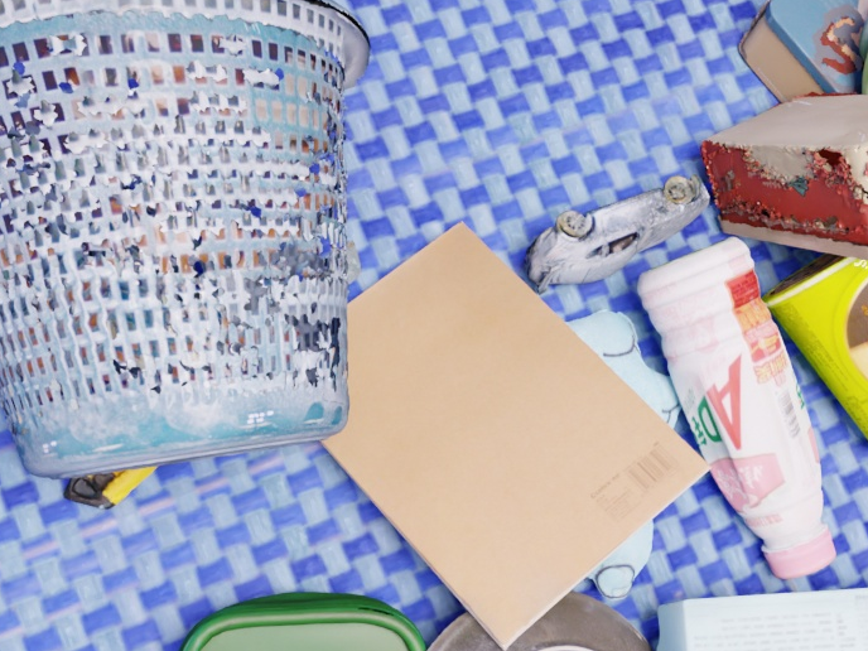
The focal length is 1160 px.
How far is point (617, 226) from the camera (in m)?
0.67
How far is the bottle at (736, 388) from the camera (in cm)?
67.5
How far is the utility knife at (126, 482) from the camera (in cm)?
64.6
